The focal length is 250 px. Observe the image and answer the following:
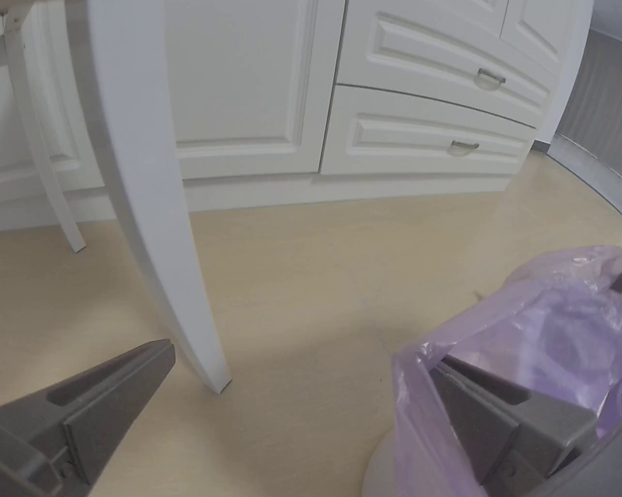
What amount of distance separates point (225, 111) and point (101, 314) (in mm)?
372

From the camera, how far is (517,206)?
755mm

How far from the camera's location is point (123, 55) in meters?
0.05

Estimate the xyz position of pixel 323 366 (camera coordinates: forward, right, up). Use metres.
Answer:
(0.314, 0.018, -0.153)

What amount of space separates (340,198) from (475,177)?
0.47 meters

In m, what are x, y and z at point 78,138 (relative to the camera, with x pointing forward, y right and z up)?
(0.282, -0.379, 0.173)

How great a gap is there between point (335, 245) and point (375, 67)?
33.6 centimetres

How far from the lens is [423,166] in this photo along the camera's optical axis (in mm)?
577

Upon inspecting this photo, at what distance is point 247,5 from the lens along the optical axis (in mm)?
246

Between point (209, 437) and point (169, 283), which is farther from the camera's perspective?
point (209, 437)

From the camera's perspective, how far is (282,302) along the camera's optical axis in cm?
37.4

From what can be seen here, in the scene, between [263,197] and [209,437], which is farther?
[263,197]

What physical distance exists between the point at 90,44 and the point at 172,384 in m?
0.33

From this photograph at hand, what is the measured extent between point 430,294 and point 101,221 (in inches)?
25.95

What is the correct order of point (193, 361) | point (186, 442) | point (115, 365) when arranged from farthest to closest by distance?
point (186, 442) > point (193, 361) > point (115, 365)

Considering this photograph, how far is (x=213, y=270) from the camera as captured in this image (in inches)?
15.48

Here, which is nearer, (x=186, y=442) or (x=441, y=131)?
(x=186, y=442)

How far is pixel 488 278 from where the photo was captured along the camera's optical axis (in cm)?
47.3

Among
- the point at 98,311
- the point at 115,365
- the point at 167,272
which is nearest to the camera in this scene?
the point at 115,365

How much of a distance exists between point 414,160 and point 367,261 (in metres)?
0.28

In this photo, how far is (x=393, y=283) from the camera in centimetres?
43.4

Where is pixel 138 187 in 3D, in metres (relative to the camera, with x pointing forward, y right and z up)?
(0.075, -0.061, 0.021)

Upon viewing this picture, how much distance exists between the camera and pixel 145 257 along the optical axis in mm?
97
